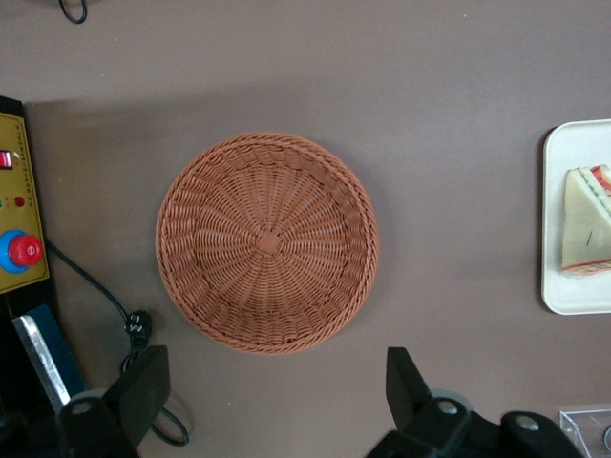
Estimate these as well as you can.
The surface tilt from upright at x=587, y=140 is 89°.
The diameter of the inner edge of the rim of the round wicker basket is 27.2 cm.
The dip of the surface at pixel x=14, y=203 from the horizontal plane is 85°.
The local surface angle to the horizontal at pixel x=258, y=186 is 1°.
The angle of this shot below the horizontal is 83°.
